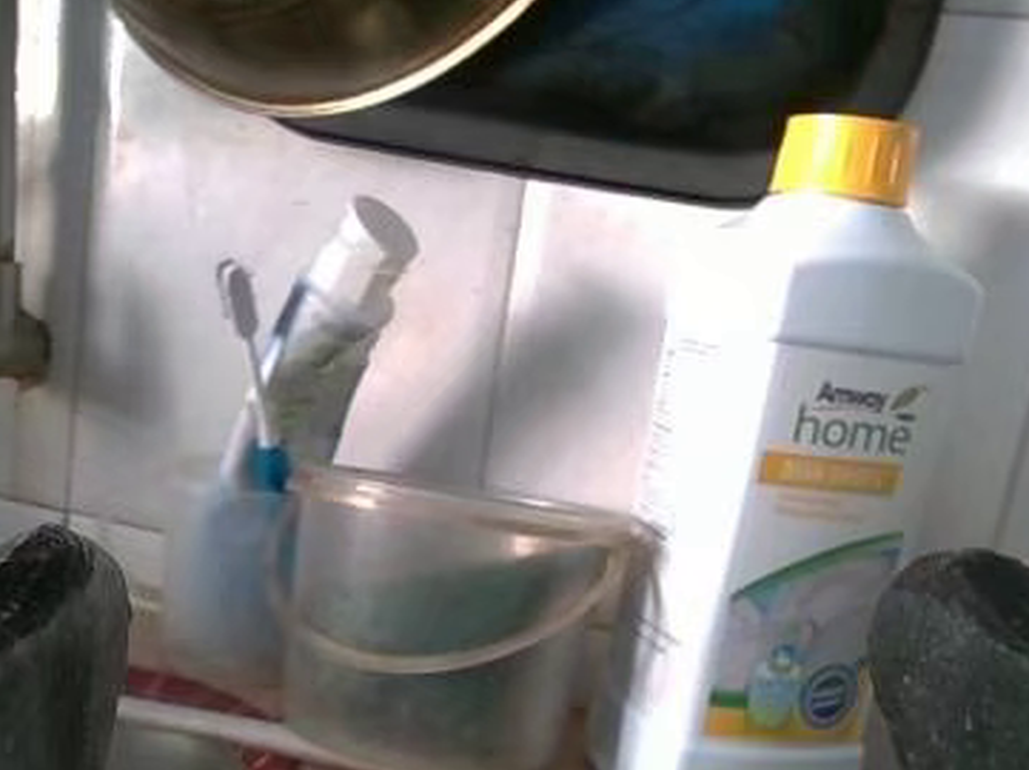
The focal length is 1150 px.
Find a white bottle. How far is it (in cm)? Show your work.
Position in the image: (816, 340)
Edges: (648, 448), (916, 516)
Size in pixels = √((916 - 648)² + (516 - 448)²) = 276 px
Real size ≈ 8.4 cm
Depth = focal length × real size / size in pixels = 1150 × 8.4 / 276 = 35.0 cm
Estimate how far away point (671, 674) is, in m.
0.36
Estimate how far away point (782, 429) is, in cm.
32.7
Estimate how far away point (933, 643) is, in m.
0.09
